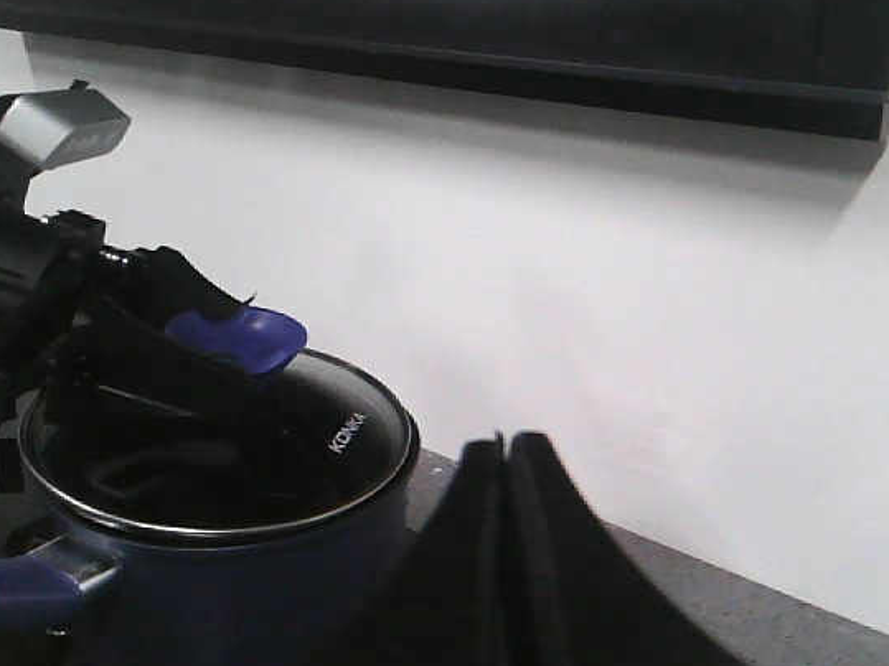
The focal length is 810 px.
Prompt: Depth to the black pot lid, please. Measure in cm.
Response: Approximately 39.1 centimetres.

